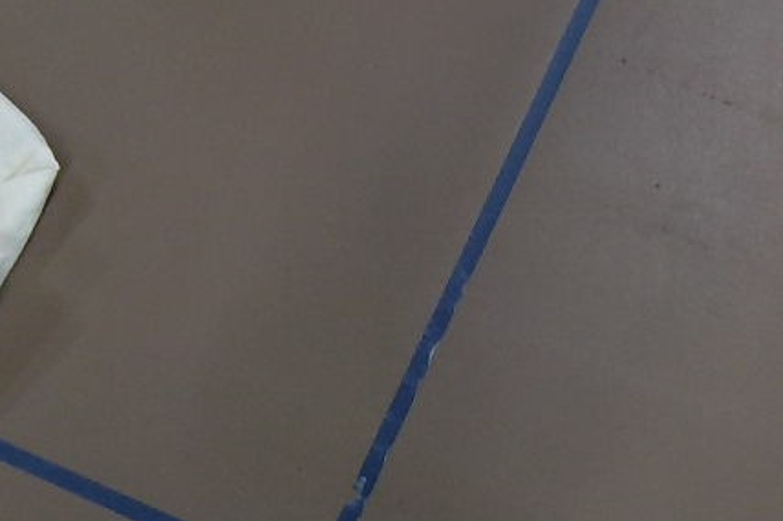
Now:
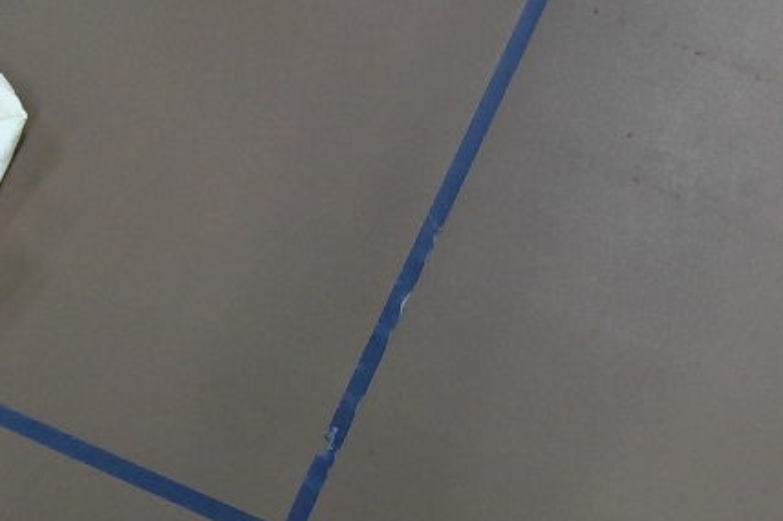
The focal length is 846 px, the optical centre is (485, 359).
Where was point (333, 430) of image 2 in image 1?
[362, 479]
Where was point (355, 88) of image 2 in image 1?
[384, 137]
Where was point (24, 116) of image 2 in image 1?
[56, 167]
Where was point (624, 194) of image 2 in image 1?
[652, 244]
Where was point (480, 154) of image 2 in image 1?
[508, 203]
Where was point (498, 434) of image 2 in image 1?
[526, 484]
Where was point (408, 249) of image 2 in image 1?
[437, 298]
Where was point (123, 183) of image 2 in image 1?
[153, 231]
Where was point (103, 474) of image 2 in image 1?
out of view
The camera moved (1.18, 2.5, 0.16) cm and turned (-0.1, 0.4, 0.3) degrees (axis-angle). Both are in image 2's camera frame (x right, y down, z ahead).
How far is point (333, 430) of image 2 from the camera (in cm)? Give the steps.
Same point in image 1: (362, 479)
Lens distortion: small
With the camera's turn undone = (362, 479) rotated by (0.1, -0.4, -0.3) degrees = (357, 478)
Shift in y = 478 - 430 = 48 px
Pixels from centre = 478 - 359 = 119 px
Depth = (focal length · move down - pixels from centre · move ahead) / shift = (846 · 2.5 - 119 · 0.16) / 48 = (2115 - 19.04) / 48 = 2095.96 / 48 = 43.7 cm
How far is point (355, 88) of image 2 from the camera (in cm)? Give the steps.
Same point in image 1: (384, 137)
Lens distortion: small
With the camera's turn undone = (384, 137) rotated by (0.1, -0.4, -0.3) degrees = (377, 136)
Shift in y = 136 - 88 = 48 px
Pixels from centre = 136 - 359 = -223 px
Depth = (focal length · move down - pixels from centre · move ahead) / shift = (846 · 2.5 - (-223) · 0.16) / 48 = (2115 - (-35.68)) / 48 = 2150.68 / 48 = 44.8 cm
